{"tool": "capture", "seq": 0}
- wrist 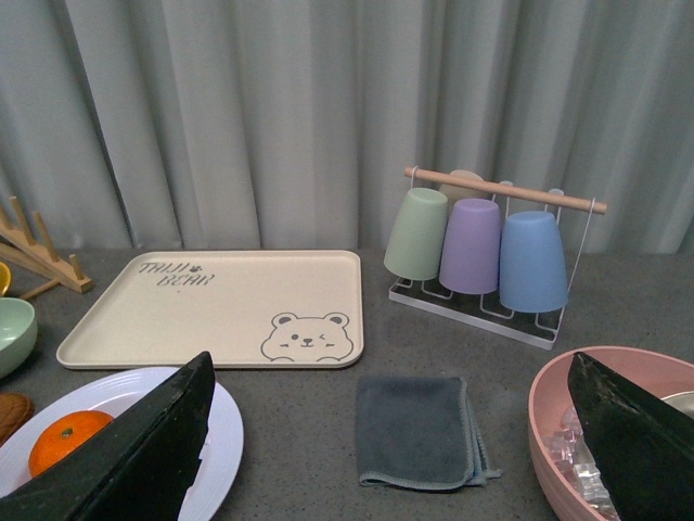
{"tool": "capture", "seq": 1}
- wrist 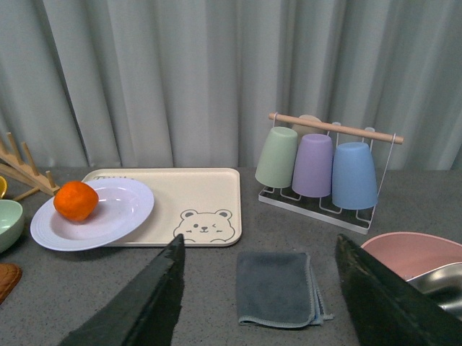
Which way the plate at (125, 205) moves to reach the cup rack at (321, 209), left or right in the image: right.
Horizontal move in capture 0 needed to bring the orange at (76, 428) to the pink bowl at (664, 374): right.
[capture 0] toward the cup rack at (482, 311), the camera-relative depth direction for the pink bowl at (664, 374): farther
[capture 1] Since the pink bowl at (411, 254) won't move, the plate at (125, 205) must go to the right in the image to meet it.
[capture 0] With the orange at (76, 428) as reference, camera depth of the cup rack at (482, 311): farther.
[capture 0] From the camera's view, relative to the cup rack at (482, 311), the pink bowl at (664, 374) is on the right.
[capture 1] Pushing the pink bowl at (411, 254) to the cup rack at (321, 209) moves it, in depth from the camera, farther
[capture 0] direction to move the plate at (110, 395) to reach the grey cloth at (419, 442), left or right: right
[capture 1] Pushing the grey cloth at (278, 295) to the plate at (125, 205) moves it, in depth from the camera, farther
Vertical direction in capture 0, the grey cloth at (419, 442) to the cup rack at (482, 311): up.
